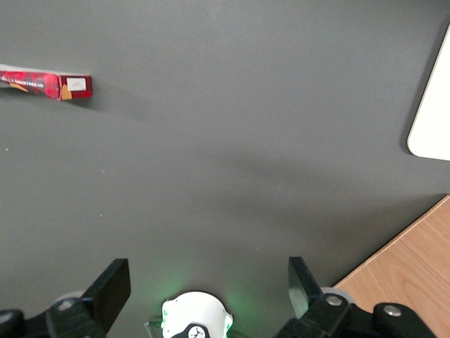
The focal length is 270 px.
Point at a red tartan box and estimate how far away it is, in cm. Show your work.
Location: (58, 86)
Endpoints: (44, 95), (47, 70)
Apparent size = sqrt((47 - 44)^2 + (95 - 70)^2) = 25 px
Real size ≈ 3.9 cm
Depth = focal length * real size / apparent size = 270 * 3.9 / 25 = 42.1 cm
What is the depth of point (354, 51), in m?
0.492
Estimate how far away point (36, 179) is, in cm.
60.6
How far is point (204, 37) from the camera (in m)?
0.493
